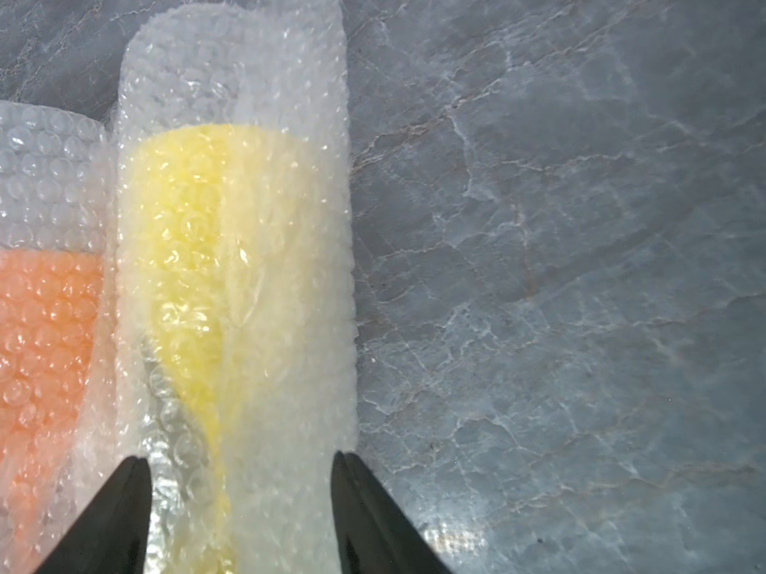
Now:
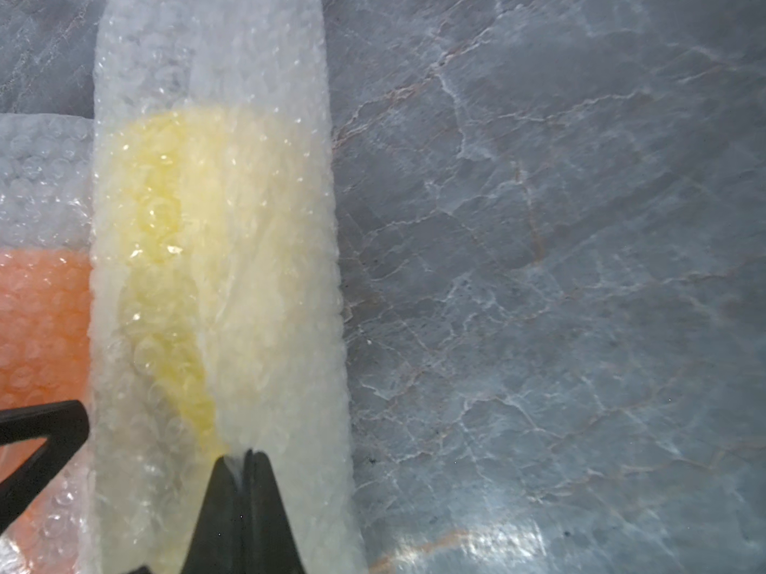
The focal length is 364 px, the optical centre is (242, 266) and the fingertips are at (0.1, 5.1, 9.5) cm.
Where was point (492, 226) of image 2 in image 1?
[491, 261]
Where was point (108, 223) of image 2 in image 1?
[142, 231]
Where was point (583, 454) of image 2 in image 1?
[557, 471]
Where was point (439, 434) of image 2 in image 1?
[433, 448]
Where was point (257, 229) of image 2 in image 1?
[284, 245]
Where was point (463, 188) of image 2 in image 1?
[467, 224]
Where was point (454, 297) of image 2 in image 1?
[454, 323]
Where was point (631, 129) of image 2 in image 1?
[616, 187]
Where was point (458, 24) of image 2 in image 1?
[471, 71]
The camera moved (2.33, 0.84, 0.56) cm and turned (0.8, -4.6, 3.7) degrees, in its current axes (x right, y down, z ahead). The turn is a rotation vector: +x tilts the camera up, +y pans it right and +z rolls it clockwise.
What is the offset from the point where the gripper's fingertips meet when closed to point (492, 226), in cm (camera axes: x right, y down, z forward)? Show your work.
Match in image 1: (491, 261)
Lens distortion: small
Without the rotation = (491, 261) rotated by (-0.8, 4.6, -3.7) degrees = (536, 248)
Shift in x = 536 - 492 = 44 px
Pixels from centre = 536 - 242 = 294 px
Depth = (focal length × move right - pixels from centre × move ahead) / shift = (364 × 2.33 - 294 × 0.56) / 44 = (848.12 - 164.64) / 44 = 683.48 / 44 = 15.5 cm
Right of the camera = (x - centre x) × depth / focal length = (492 - 242) × 15.5 / 364 = 10.6 cm
Down from the camera = (y - centre y) × depth / focal length = (226 - 266) × 15.5 / 364 = -1.7 cm
Offset = (right, down, depth) - fingertips = (10.6, -1.7, 15.5) - (0.1, 5.1, 9.5) = (10.5, -6.8, 6.0) cm
Between the fingers? no
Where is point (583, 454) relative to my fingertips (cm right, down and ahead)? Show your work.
Match in image 1: (557, 471)
Lens distortion: small
Without the rotation = (557, 471) rotated by (-0.8, 4.6, -3.7) degrees = (629, 471)
Shift in x = 629 - 583 = 46 px
Pixels from centre = 629 - 242 = 387 px
Depth = (focal length × move right - pixels from centre × move ahead) / shift = (364 × 2.33 - 387 × 0.56) / 46 = (848.12 - 216.72) / 46 = 631.4 / 46 = 13.7 cm
Right of the camera ≈ 12.9 cm
Down from the camera ≈ 6.6 cm
Offset = (right, down, depth) - fingertips = (12.9, 6.6, 13.7) - (0.1, 5.1, 9.5) = (12.8, 1.5, 4.2) cm
Between the fingers? no
